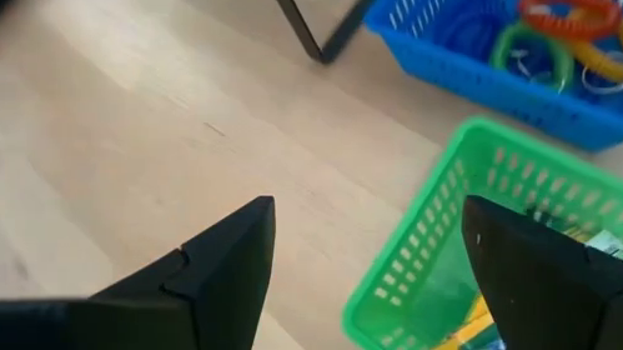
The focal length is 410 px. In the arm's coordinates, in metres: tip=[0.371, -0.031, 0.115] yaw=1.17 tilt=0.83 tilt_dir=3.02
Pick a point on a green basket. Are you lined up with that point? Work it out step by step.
Green basket: at (416, 291)
Going straight down, the gripper lands at: (417, 265)
Gap right in the picture ≈ -0.004 m
Gap up in the picture ≈ -0.010 m
Picture right, in the arm's axes = (cos(yaw), sin(yaw)) = (cos(1.17), sin(1.17)) = (0.390, 0.921)
Picture up, in the arm's axes = (-sin(yaw), cos(yaw)) = (-0.921, 0.390)
Move = gap right × picture right + gap up × picture up = -0.004 × (0.390, 0.921) + (-0.010) × (-0.921, 0.390) = (0.008, -0.008) m
New position = tip + move = (0.371, -0.031) + (0.008, -0.008) = (0.379, -0.039) m
Length of the move = √(0.008² + (-0.008)²) = 0.011 m
Lined up (within 0.02 m)? 0.011 < 0.02, so yes
